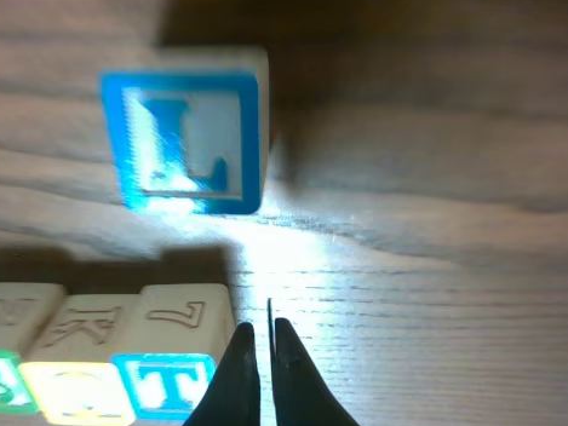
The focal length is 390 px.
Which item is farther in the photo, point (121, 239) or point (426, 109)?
point (121, 239)

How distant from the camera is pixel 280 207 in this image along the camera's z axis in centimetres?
11.7

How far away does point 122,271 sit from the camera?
131 millimetres

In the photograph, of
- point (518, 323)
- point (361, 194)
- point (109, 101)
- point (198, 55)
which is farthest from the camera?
point (518, 323)

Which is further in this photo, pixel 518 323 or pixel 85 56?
pixel 518 323

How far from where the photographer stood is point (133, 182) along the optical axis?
0.264 ft

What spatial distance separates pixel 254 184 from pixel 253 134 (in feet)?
0.04

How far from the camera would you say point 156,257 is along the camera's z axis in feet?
0.42

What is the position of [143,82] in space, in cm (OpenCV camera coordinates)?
(-2.6, -2.4, 7.0)

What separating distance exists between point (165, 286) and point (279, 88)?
0.07m

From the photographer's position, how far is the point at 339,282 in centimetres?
13.0

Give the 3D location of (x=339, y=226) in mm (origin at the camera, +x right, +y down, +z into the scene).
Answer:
(17, 4, 120)

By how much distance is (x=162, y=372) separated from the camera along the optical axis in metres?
0.11

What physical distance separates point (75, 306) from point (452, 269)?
123mm

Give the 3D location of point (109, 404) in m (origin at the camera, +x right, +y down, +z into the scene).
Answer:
(-0.054, 0.059, 0.116)

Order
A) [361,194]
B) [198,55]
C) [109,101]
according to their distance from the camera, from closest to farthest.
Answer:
[109,101], [198,55], [361,194]

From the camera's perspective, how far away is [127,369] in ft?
0.36

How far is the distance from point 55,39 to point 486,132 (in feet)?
0.37

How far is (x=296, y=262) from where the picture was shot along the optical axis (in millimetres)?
127

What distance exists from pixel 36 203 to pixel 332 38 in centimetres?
10.1

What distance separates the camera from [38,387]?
0.11m

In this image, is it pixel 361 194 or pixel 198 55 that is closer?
pixel 198 55
